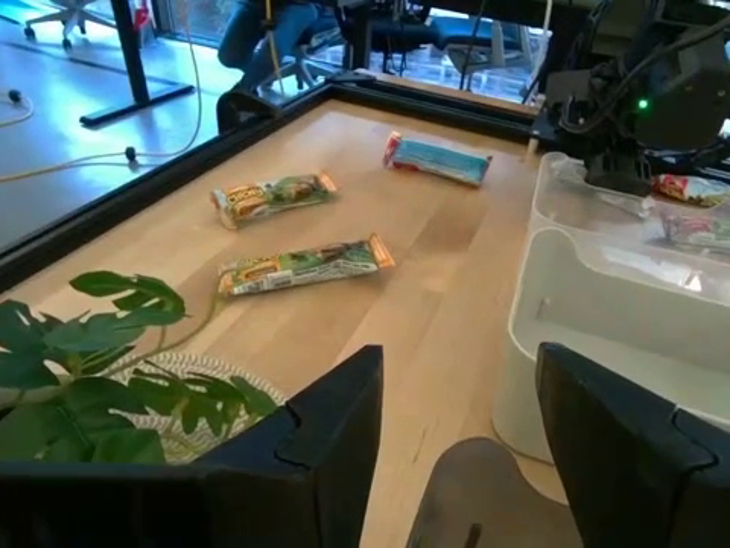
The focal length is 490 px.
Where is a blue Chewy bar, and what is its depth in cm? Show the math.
Location: (411, 154)
Endpoints: (387, 148), (485, 170)
Span in pixels = √((485 - 387)² + (170 - 148)²) = 100 px
Real span ≈ 11.6 cm
Distance = focal length × real span / span in pixels = 490 × 11.6 / 100 = 56.8 cm
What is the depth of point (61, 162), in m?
2.229
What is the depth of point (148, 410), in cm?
19.1
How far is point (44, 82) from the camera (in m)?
2.927
